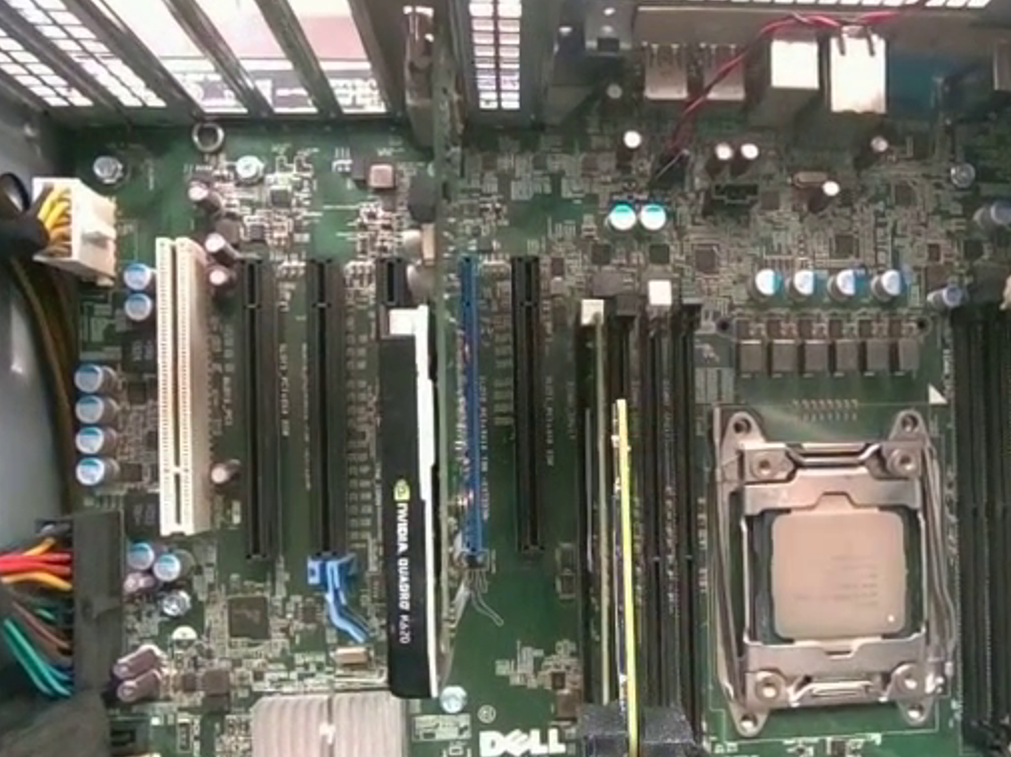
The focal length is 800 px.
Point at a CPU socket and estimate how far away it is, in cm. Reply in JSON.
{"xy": [832, 572], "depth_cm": 24.8}
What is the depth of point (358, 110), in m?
0.236
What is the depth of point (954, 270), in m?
0.260
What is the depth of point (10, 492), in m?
0.214
